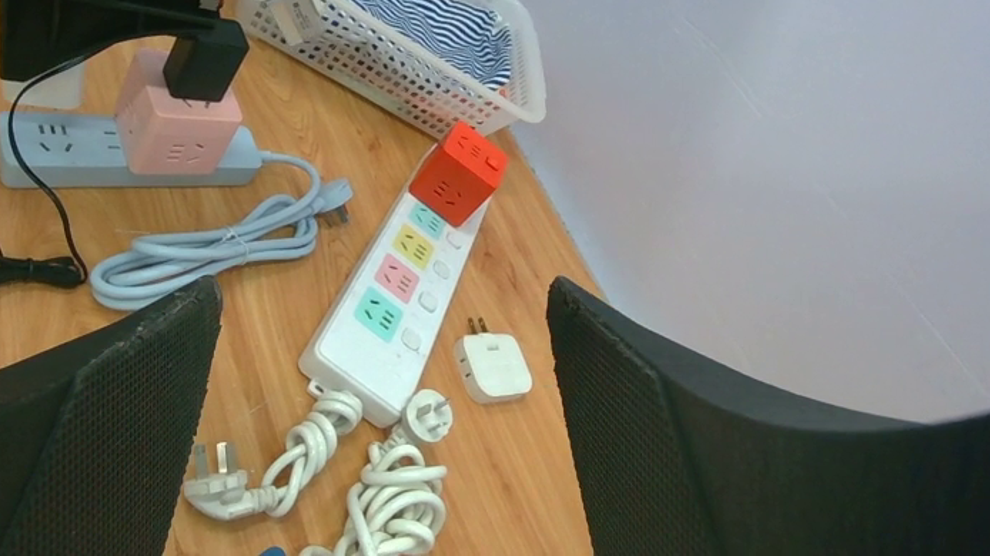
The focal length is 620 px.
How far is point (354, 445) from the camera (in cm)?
41.1
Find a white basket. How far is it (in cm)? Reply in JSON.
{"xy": [364, 53], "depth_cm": 58.6}
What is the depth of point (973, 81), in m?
0.485
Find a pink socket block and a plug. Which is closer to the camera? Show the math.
Pink socket block: at (174, 131), depth ≈ 38.6 cm
Plug: at (490, 357), depth ≈ 51.1 cm
Compare the depths: 38.6 < 51.1
Closer to the camera: pink socket block
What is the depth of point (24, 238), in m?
0.368
